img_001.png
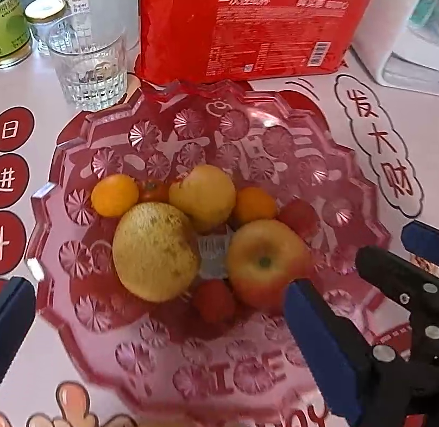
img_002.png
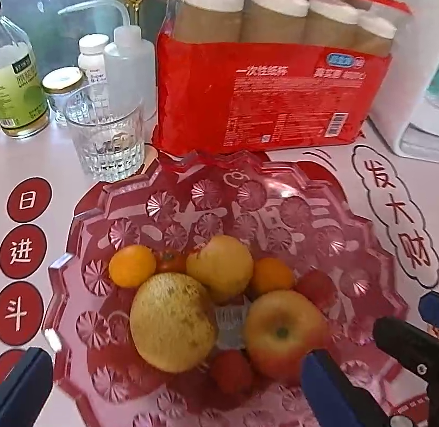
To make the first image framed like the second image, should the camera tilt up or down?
up
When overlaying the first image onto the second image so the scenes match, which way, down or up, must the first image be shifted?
down
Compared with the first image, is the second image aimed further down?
no
